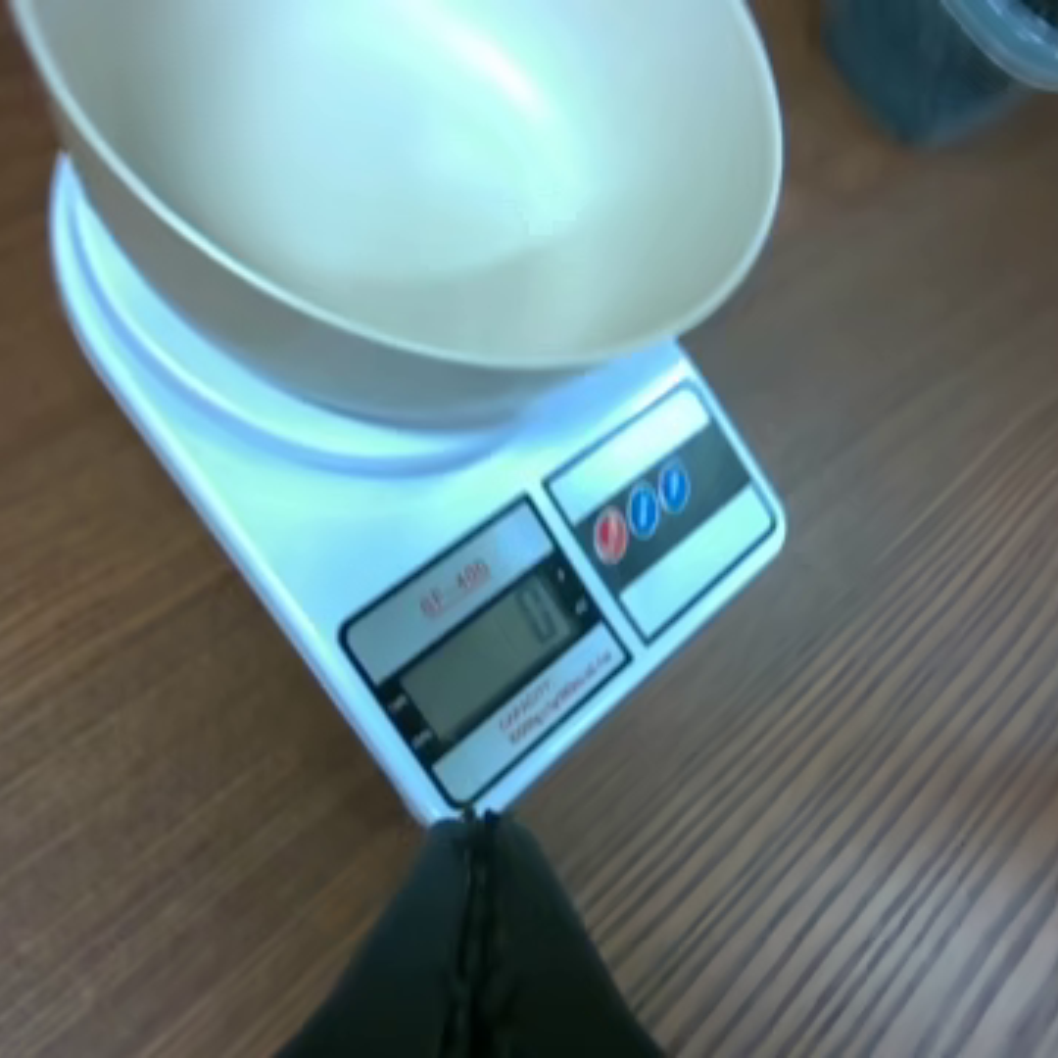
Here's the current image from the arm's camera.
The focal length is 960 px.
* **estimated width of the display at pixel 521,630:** 2 cm
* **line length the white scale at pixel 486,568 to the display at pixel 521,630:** 2 cm
